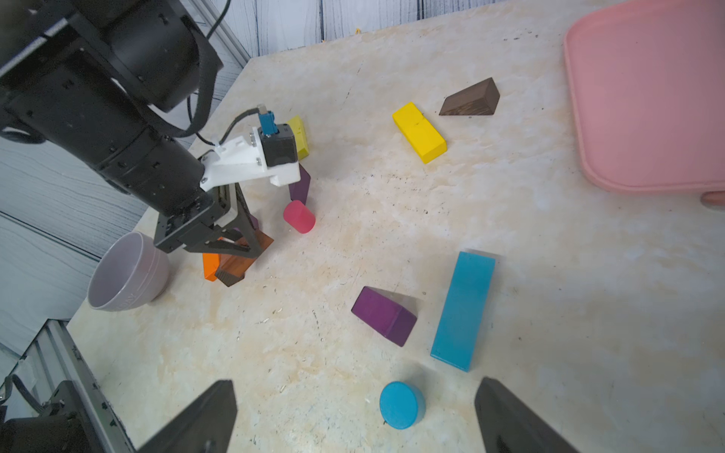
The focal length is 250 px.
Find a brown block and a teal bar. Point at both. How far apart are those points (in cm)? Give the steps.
Brown block: at (477, 99), depth ≈ 28.4 cm
Teal bar: at (454, 343), depth ≈ 20.3 cm
Offset in the image plane ≈ 23.1 cm
Depth offset = 28.4 − 20.3 = 8.1 cm
Distance = √(offset in the image plane² + depth offset²) = √(23.1² + 8.1²) = 24.5 cm
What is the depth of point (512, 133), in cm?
26.9
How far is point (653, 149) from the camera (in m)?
0.209
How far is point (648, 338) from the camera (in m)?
0.168
